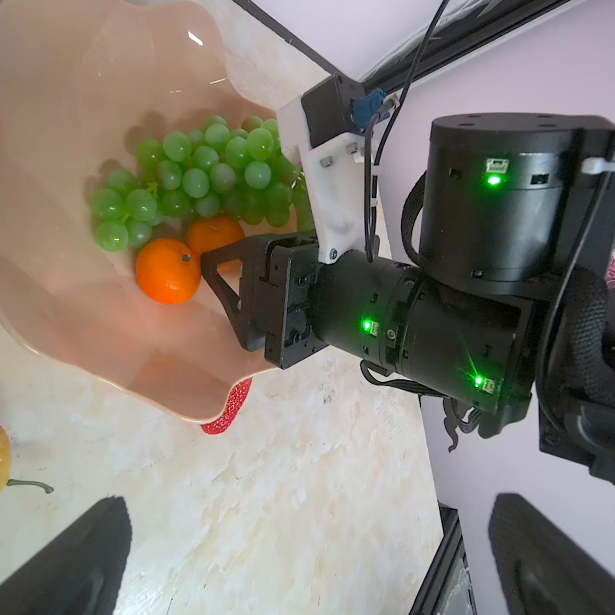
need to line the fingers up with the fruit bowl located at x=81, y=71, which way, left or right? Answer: left
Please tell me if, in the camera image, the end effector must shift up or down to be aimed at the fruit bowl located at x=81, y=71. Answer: up
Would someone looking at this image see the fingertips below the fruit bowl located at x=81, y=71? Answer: yes
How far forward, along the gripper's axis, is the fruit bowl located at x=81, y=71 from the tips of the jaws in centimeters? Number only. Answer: 19.7
